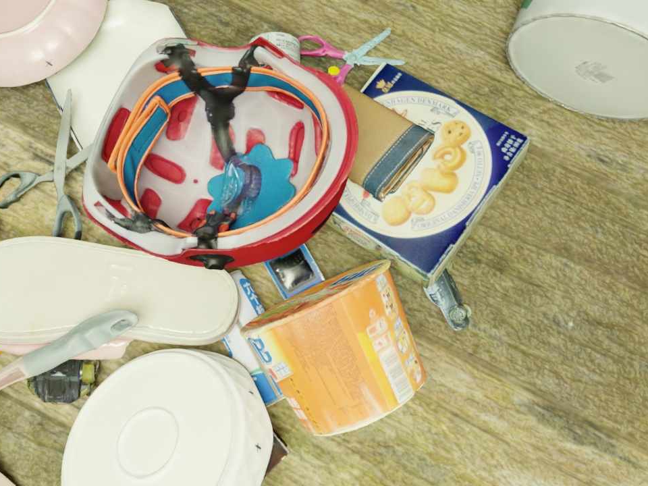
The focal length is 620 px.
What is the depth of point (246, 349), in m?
0.603
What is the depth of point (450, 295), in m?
0.638
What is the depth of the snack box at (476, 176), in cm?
65.2
